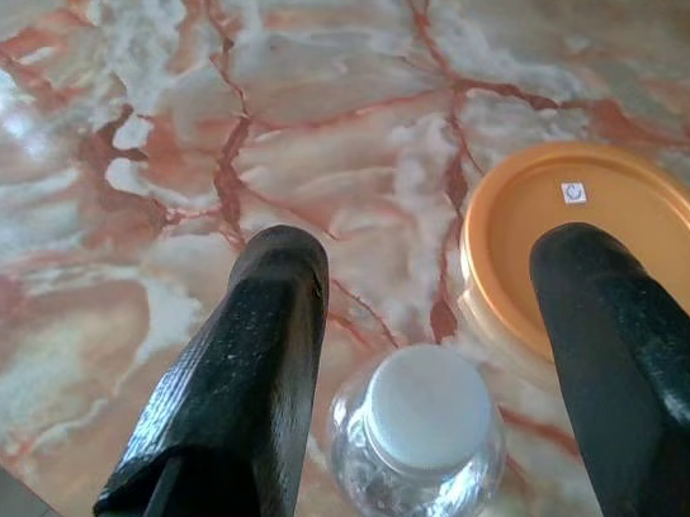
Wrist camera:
Question: Tell me how far into the scene the white cap sits, measured from the camera.
(A) 2.5 centimetres
(B) 5.5 centimetres
(C) 11.9 centimetres
(D) 26.2 centimetres
Answer: (C)

Question: What's the grasp width for the white cap?
(A) 2.9 centimetres
(B) 1.6 centimetres
Answer: (A)

